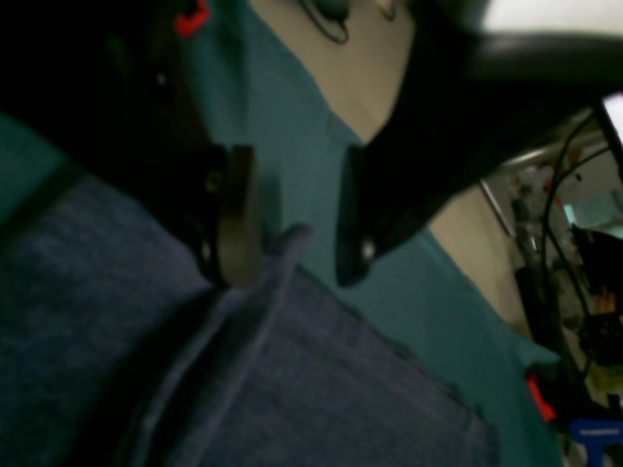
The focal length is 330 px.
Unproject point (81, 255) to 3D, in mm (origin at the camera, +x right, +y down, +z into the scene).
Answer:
(-78, 7, 112)

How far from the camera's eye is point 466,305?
40.5 cm

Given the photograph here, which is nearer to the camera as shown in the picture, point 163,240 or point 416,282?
point 163,240

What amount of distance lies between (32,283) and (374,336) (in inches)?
7.74

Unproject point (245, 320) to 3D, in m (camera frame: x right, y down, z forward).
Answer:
(-0.029, 0.039, 0.145)

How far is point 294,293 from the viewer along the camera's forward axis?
188 mm

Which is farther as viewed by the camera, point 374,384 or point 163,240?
point 374,384

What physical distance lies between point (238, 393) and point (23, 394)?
0.075 metres

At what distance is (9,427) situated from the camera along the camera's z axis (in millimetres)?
88

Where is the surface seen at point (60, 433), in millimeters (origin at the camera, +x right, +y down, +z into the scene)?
(-71, 56, 95)

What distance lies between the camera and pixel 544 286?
0.634 metres

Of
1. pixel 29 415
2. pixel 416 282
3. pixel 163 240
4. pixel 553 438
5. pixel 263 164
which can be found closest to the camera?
pixel 29 415

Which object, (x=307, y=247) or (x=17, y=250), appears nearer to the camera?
(x=17, y=250)

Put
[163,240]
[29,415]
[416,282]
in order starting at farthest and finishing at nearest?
[416,282], [163,240], [29,415]

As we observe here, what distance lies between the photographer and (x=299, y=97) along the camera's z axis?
256 millimetres

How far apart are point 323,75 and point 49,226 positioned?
0.862 ft

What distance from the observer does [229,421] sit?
13.8 centimetres

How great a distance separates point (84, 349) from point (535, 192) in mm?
1189

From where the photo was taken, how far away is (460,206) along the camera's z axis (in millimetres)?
552

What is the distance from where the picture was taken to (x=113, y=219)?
0.402 ft

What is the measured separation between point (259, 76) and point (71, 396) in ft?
0.667

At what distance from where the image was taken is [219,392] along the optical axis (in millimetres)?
126

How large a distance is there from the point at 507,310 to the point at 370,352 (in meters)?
0.404
